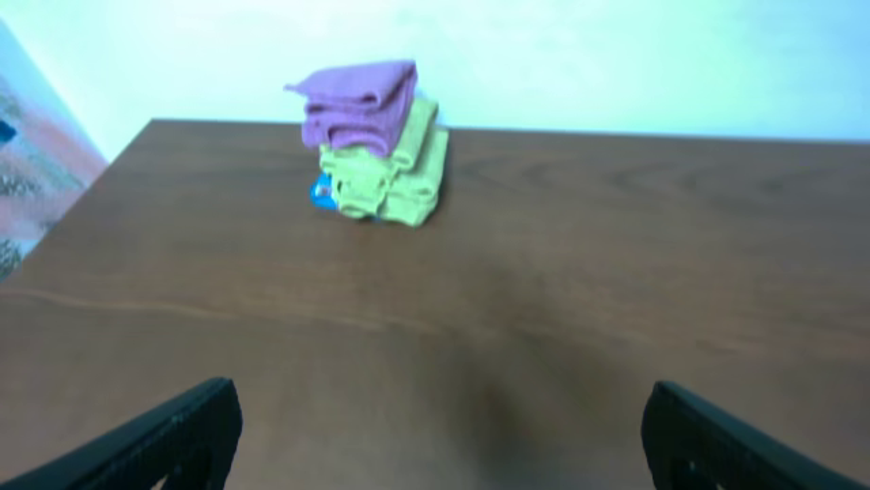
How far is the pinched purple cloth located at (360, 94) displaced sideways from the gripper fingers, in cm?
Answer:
About 8.2 centimetres to the left.
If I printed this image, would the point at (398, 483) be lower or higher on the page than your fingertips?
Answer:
In the image, the point at (398, 483) appears lower than the fingertips.
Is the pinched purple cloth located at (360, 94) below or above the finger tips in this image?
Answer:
The pinched purple cloth located at (360, 94) appears above the finger tips in the image.
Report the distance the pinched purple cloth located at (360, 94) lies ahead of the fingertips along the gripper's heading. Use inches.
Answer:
16.4 inches in the pointing direction.
